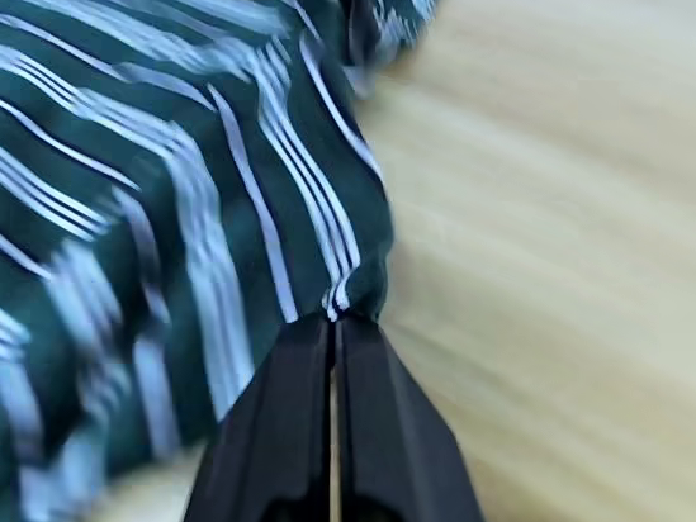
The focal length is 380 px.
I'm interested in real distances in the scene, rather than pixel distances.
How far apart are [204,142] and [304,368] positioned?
3.77 inches

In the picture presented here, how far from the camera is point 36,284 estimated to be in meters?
0.11

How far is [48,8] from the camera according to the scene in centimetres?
16.3

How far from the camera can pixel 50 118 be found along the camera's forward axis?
13.8cm

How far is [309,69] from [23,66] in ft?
0.36

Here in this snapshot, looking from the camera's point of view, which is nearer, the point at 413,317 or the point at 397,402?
the point at 397,402

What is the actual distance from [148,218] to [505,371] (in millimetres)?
117

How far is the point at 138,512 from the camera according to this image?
0.10m

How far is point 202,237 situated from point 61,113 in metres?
0.08

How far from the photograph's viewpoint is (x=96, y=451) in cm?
10.0

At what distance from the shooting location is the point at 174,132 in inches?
5.17

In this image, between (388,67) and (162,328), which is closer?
(162,328)

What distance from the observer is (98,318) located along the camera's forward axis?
0.357 feet

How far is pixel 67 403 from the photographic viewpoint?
0.10m

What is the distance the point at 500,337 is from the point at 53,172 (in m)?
0.15

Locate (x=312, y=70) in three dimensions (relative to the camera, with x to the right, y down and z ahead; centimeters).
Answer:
(-1.3, -6.9, 14.5)

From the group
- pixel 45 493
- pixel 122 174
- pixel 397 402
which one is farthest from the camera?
pixel 122 174

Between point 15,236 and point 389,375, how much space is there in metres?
0.13

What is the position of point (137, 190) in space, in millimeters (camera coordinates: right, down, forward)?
(-67, -22, 123)

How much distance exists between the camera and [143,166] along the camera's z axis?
126 mm

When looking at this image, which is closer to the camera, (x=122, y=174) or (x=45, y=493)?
(x=45, y=493)

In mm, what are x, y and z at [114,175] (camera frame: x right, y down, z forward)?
(-77, -28, 126)

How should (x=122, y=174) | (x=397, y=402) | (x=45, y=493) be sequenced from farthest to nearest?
(x=122, y=174) > (x=45, y=493) > (x=397, y=402)
